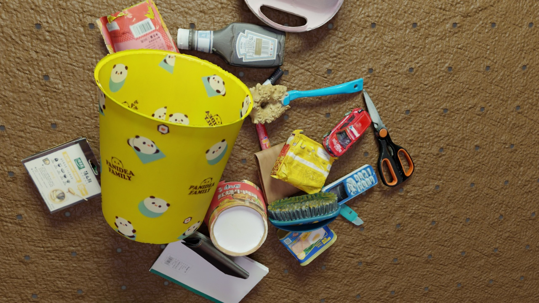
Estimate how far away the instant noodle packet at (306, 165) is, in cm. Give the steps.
Opposite edges: (302, 130), (279, 179)
True size ~ 10.9 cm
Size in the image = sqrt((302 - 279)**2 + (179 - 130)**2) = 54 px
Focal length ~ 390 px
Depth = focal length * true size / size in the image = 390 * 10.9 / 54 = 78.7 cm
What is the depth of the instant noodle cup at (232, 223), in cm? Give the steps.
Opposite edges: (236, 181), (236, 256)
True size ~ 14.9 cm
Size in the image = 256 - 181 = 75 px
Depth = focal length * true size / size in the image = 390 * 14.9 / 75 = 77.5 cm
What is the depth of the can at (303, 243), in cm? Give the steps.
Opposite edges: (278, 238), (336, 238)
True size ~ 12.6 cm
Size in the image = 336 - 278 = 58 px
Depth = focal length * true size / size in the image = 390 * 12.6 / 58 = 84.7 cm
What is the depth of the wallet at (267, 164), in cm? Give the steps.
Opposite edges: (267, 148), (283, 198)
True size ~ 10.7 cm
Size in the image = sqrt((283 - 267)**2 + (198 - 148)**2) = 52 px
Depth = focal length * true size / size in the image = 390 * 10.7 / 52 = 80.2 cm
